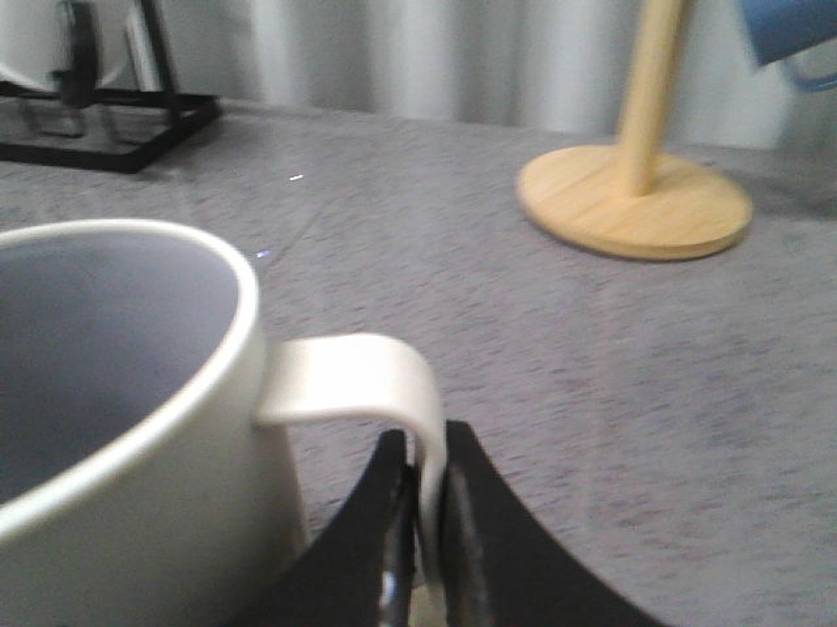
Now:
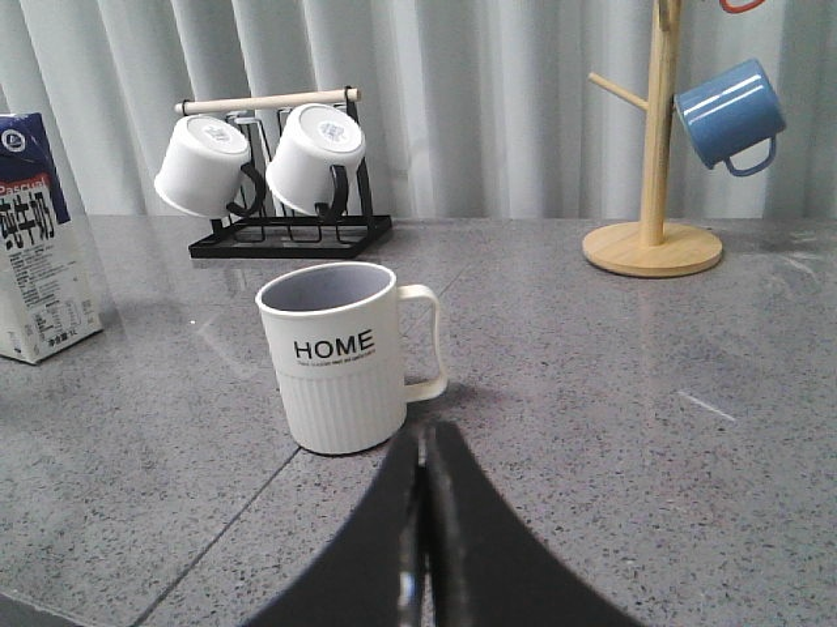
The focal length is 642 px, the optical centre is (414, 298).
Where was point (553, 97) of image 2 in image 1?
out of view
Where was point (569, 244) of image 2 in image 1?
[495, 176]
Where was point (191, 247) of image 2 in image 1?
out of view
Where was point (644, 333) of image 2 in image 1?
[642, 405]
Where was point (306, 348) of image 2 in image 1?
out of view
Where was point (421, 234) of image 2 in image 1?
[263, 134]
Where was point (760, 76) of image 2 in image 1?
out of view
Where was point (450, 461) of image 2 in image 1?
on the gripper
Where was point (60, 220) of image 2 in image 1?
out of view
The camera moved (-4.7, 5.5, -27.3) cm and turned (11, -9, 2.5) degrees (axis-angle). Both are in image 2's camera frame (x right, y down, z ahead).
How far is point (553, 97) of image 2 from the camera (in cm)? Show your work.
Match in image 1: out of view, so can't triangulate
Depth ≈ 78.1 cm
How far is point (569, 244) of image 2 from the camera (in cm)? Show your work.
Match in image 1: (495, 176)
Lens distortion: small
Corrected for the turn = (495, 176) rotated by (-11, 9, -2.5) degrees = (595, 293)
Shift in y = 293 - 244 = 49 px
Pixels from centre = 293 - 298 = -5 px
Depth = (focal length × move down - pixels from centre × move ahead) / shift = (642 × 5.5 - (-5) × (-27.3)) / 49 = (3531 - 136.5) / 49 = 3394.5 / 49 = 69.3 cm
